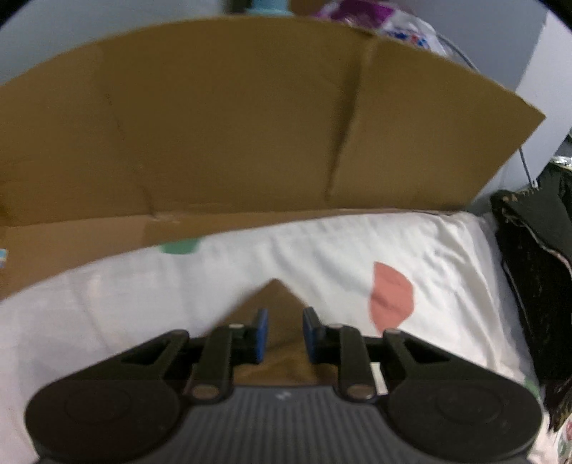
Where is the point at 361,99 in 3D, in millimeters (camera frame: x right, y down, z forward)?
(62, -122, 177)

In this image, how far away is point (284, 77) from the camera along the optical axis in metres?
0.168

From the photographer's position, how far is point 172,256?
23.4cm

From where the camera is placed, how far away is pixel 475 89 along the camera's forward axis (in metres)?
0.143

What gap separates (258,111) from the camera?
0.635ft

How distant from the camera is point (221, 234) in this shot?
25.4 cm

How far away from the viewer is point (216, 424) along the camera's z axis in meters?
0.045

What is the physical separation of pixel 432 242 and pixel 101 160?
0.370 meters

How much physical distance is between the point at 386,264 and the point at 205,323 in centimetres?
18.0

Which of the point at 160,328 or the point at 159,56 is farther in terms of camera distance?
the point at 160,328

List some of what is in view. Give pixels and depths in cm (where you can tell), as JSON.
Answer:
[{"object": "purple-and-white plastic bag", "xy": [375, 17]}, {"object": "large brown cardboard sheet", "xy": [249, 125], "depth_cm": 20.4}]

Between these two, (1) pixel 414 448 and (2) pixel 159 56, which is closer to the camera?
(1) pixel 414 448

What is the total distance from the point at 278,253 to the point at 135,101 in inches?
7.68

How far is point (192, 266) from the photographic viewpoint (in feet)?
0.761

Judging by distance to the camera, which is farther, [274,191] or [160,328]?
[274,191]

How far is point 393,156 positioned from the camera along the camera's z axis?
9.01 inches

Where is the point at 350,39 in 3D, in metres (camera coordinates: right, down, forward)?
(0.049, -0.155, 0.139)

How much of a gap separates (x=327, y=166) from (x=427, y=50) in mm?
147
